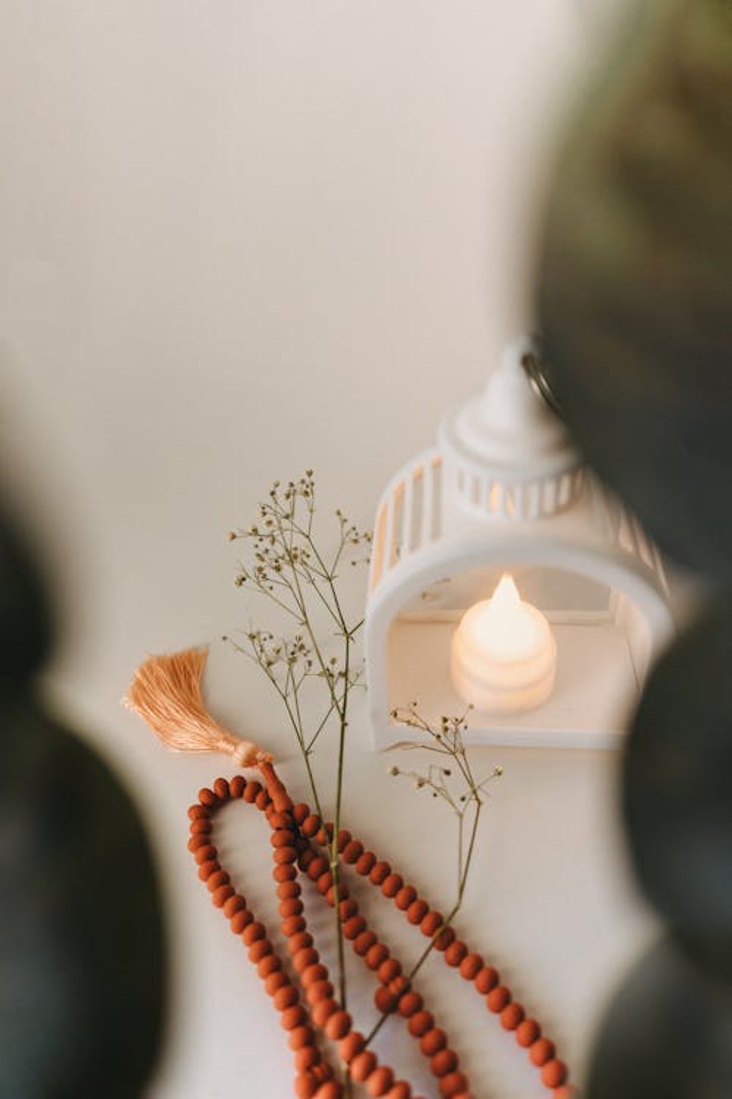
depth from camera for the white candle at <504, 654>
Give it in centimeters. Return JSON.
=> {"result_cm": 58.0}
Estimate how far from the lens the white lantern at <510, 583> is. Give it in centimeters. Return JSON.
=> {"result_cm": 58.0}
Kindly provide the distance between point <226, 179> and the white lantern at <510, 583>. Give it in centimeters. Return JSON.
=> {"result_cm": 22.2}
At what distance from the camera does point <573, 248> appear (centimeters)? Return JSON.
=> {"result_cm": 25.8}
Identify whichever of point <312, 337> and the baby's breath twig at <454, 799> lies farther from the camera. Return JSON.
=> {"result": "point <312, 337>"}
